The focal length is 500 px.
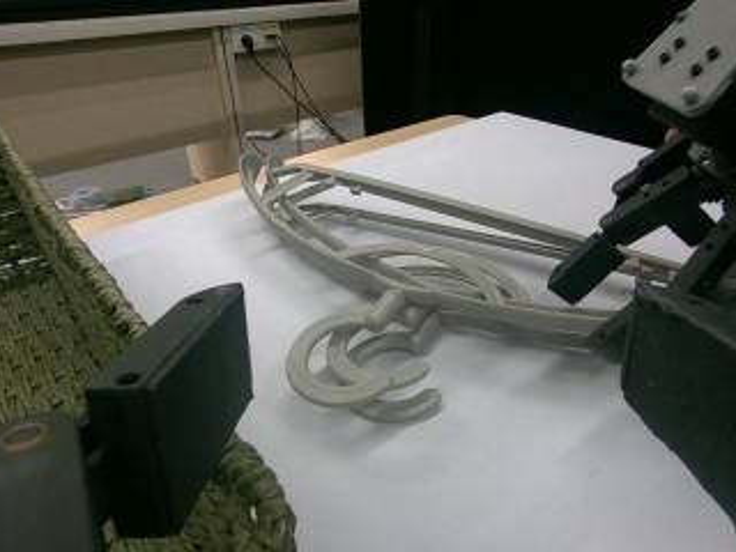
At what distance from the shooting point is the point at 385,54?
1504 mm

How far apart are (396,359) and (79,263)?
0.173 m

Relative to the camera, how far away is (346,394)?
0.242 metres

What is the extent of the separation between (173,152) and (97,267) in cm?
244.0

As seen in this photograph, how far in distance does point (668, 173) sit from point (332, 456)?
217 millimetres

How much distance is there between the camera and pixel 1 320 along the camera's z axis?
0.335 metres

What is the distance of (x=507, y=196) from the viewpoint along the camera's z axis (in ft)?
1.556

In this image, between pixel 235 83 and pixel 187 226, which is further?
pixel 235 83

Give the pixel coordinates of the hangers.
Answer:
[426,277]

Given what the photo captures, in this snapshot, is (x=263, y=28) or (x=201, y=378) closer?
(x=201, y=378)

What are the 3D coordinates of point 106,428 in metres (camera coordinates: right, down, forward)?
(-0.034, 0.020, 0.067)

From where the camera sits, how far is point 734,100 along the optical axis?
17.4cm

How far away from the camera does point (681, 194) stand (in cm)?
23.3

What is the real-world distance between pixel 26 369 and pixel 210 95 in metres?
1.507

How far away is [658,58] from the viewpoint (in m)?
0.196

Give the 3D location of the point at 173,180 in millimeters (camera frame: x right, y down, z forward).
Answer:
(-830, -409, 2171)

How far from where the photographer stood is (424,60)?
1.430 meters

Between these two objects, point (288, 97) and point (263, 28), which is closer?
point (263, 28)
